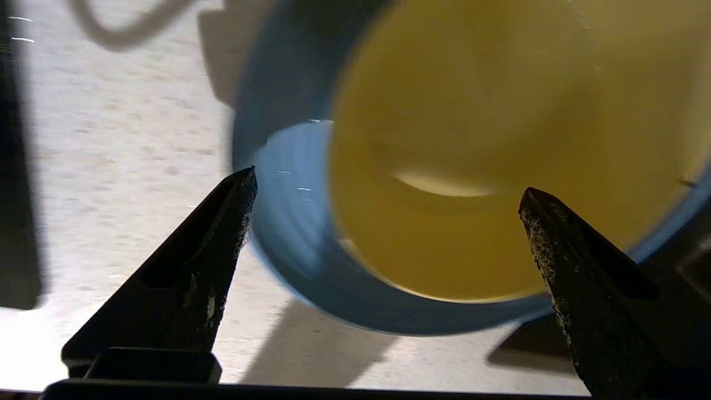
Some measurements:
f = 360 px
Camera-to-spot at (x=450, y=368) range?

Estimated at 31 centimetres.

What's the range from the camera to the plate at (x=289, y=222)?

16 centimetres or so.

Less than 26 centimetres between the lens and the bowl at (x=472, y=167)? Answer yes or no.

Yes

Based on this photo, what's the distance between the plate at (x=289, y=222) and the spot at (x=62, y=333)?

approx 17 centimetres

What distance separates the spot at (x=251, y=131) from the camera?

I'd estimate 14 centimetres.

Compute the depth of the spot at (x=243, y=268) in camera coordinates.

20 centimetres, roughly.

